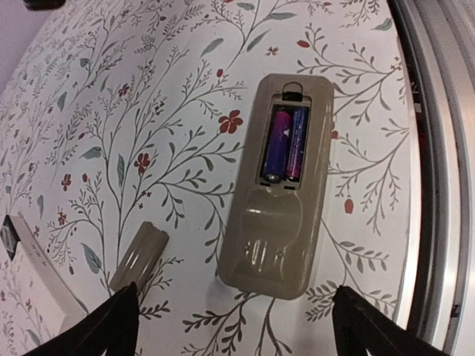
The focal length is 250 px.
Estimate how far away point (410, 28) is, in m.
0.15
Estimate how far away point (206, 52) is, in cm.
20.1
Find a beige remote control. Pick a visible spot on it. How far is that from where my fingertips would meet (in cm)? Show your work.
Where the fingertips would meet: pixel (236, 302), depth ~ 9.4 cm
Beige remote control: pixel (276, 222), depth ~ 12.2 cm
Forward = object depth - fingertip depth = 12.2 - 9.4 = 2.8 cm
Right of the fingertips ~ 2.0 cm
Down from the fingertips ~ -2.8 cm
Distance = sqrt(forward**2 + right**2 + down**2) = sqrt(2.8**2 + 2.0**2 + (-2.8)**2) = 4.4 cm
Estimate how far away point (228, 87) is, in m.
0.18
